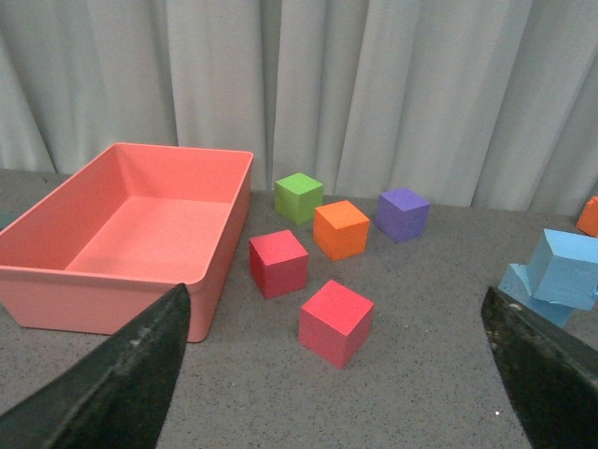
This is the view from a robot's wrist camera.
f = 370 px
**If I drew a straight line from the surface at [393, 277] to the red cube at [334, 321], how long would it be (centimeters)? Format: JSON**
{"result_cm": 18.2}

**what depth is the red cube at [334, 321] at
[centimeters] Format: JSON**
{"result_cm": 39.0}

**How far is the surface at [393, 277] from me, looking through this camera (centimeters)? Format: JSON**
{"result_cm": 53.9}

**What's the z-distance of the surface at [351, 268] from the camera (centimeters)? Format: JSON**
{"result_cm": 55.1}

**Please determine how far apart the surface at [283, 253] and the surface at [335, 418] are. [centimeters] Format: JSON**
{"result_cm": 20.1}

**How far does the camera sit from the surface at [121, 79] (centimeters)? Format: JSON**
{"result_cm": 63.1}

